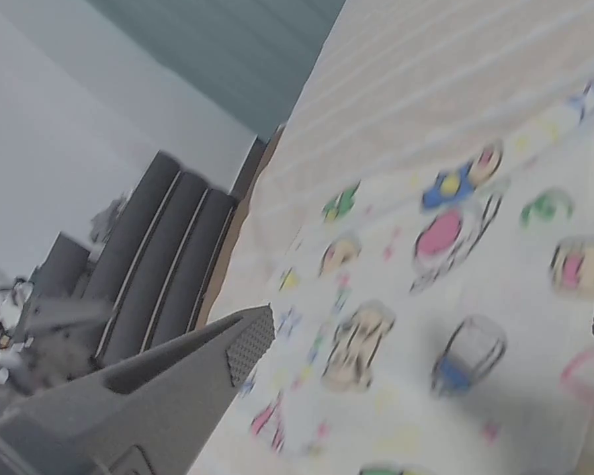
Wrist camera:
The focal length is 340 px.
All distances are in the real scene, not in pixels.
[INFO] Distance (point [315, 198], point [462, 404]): 12.1 inches
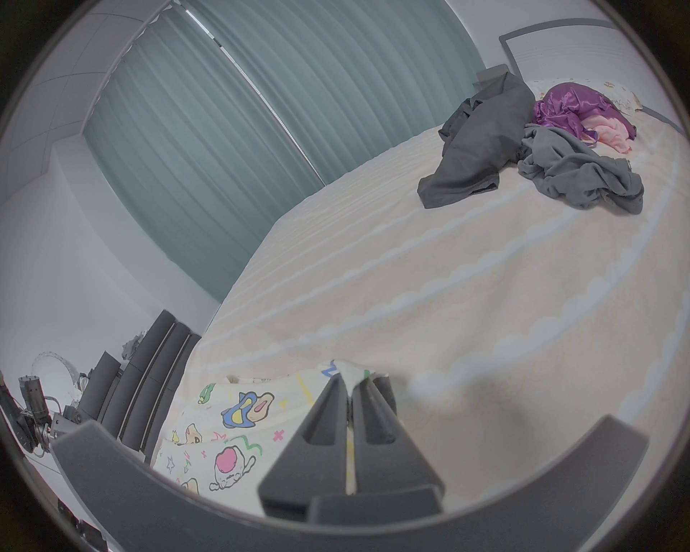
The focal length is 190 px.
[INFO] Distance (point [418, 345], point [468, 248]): 4.2 inches
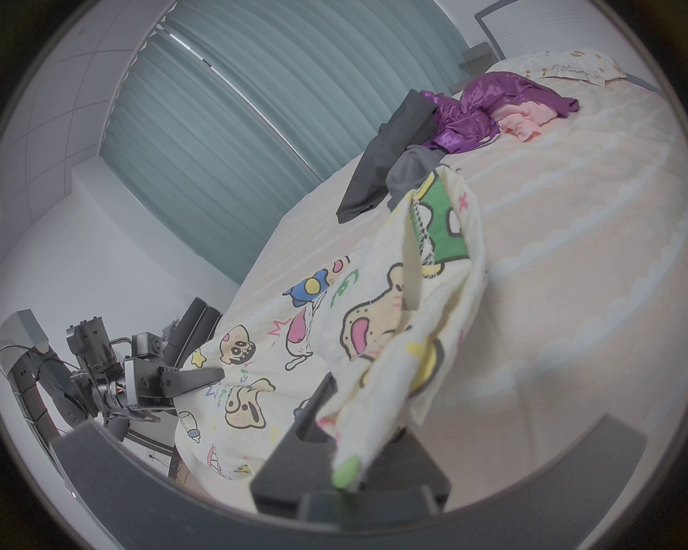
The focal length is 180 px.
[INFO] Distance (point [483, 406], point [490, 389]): 0.4 inches
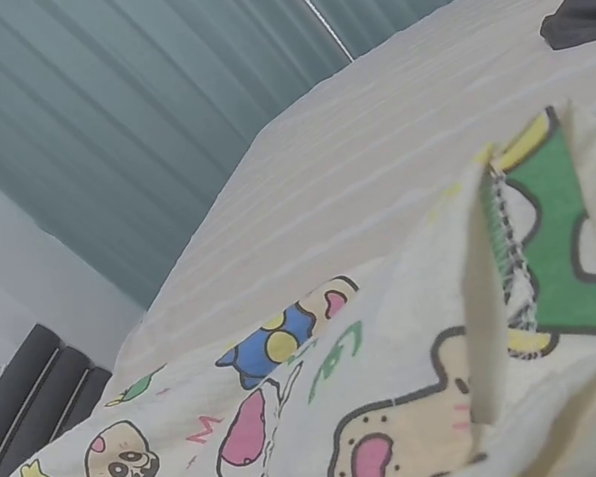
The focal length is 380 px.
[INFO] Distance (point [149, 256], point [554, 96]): 81.8 inches
